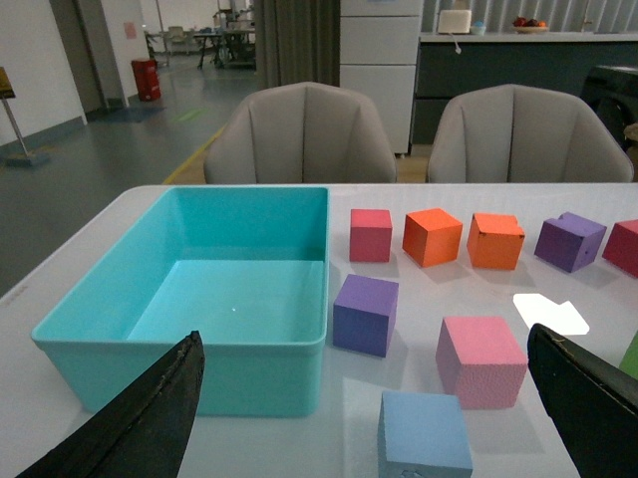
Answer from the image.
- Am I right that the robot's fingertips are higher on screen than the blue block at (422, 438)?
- yes
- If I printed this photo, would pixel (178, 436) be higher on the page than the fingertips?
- no
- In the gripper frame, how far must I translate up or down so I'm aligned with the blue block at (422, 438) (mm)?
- 189 millimetres down
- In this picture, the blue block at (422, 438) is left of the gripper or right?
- right
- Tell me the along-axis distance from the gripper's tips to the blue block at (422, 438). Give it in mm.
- 96 millimetres
